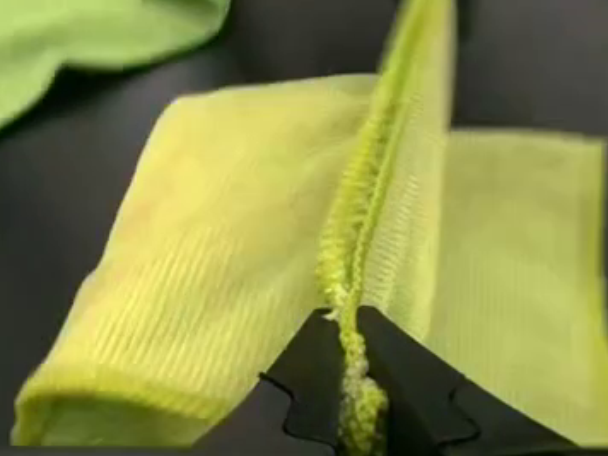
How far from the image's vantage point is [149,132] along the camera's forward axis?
22.7 cm

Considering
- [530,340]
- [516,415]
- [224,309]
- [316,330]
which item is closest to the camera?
[516,415]

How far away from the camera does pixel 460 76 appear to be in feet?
0.76

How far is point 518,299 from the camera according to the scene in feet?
0.57

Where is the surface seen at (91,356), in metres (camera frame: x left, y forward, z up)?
(0.051, 0.129, -0.030)

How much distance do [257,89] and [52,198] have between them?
90mm

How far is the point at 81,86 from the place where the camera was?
0.25 metres

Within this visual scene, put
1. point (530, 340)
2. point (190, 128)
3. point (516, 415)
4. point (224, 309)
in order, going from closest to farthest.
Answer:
point (516, 415) → point (224, 309) → point (530, 340) → point (190, 128)

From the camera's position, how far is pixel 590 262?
0.590 feet

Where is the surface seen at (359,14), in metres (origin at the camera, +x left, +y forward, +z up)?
(-0.026, 0.263, 0.101)

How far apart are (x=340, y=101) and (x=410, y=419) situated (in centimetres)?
14.6

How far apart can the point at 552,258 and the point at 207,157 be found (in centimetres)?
11.9

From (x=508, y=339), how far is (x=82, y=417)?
0.12m

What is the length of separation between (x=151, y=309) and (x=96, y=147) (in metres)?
0.11

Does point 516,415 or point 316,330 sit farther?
point 316,330

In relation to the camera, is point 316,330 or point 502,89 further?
point 502,89

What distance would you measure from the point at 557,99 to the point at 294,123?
0.357 ft

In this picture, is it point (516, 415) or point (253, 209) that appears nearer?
point (516, 415)

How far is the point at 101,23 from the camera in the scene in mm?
266

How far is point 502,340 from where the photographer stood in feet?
0.55

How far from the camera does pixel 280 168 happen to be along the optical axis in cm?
17.4

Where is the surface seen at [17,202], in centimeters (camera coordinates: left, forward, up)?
(11.2, 21.2, 1.0)

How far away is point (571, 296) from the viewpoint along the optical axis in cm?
17.5
